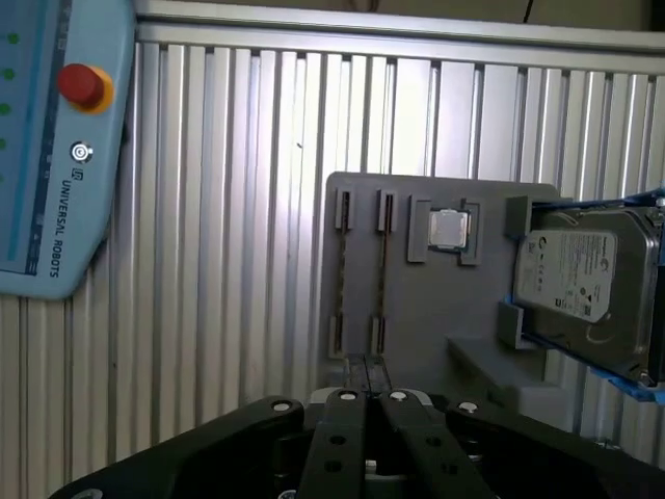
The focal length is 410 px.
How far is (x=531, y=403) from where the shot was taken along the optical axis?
0.235m

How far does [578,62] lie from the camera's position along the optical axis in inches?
14.24

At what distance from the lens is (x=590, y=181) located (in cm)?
37.1

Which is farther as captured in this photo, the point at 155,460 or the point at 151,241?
the point at 151,241

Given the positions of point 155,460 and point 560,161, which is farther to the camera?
point 560,161

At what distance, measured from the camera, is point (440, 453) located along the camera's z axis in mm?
81

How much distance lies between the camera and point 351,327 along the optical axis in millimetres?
367

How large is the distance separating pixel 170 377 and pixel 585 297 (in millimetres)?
343

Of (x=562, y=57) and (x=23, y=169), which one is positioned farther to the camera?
(x=562, y=57)

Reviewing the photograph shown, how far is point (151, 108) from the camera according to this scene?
356 millimetres

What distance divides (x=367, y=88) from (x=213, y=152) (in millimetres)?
146

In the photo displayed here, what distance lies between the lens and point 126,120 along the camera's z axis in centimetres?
35.4

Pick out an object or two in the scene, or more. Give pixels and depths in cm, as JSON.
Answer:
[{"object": "grey tray", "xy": [436, 301], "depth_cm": 36.7}, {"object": "ram", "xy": [381, 272], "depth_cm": 36.0}]

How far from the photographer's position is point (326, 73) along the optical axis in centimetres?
35.8

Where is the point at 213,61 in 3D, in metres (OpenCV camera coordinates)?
(-0.105, -0.168, 0.356)

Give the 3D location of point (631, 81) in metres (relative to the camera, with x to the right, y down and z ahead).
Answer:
(0.269, -0.156, 0.366)

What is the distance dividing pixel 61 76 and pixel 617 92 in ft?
1.514

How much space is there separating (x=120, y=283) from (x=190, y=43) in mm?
219
